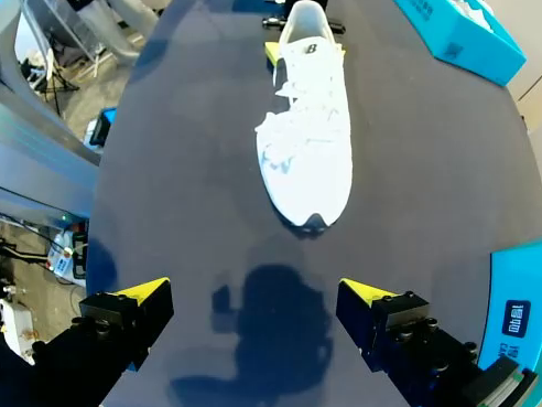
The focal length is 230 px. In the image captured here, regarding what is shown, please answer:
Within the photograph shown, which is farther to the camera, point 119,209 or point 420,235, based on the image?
point 119,209

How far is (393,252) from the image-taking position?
25.8cm

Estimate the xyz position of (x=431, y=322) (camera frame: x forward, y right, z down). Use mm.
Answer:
(63, 61, 44)

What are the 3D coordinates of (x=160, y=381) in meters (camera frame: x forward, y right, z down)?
(0.225, -0.148, 0.250)

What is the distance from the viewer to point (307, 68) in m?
0.22

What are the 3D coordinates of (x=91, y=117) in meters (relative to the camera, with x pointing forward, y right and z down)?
(1.267, -1.332, -0.644)

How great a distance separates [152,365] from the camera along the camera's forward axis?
0.757ft

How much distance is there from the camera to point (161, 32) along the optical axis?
38.1 centimetres

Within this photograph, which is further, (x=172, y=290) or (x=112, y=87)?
(x=112, y=87)

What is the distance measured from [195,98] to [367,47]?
332 millimetres

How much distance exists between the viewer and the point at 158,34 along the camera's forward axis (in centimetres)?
38.0

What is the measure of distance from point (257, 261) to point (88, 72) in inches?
96.69

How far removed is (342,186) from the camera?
221mm

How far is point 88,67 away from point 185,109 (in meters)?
2.33

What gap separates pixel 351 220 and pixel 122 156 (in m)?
0.34

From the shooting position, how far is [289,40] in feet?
0.85

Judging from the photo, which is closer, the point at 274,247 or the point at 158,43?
the point at 274,247

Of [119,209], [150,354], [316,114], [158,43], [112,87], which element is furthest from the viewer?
[112,87]

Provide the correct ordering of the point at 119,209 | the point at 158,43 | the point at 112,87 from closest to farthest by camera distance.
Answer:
the point at 119,209, the point at 158,43, the point at 112,87

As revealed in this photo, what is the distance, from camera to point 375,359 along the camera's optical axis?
6.7cm

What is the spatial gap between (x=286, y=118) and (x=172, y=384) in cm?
36.4

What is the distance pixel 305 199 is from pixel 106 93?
189.5 cm

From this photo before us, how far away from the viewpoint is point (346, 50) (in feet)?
1.11
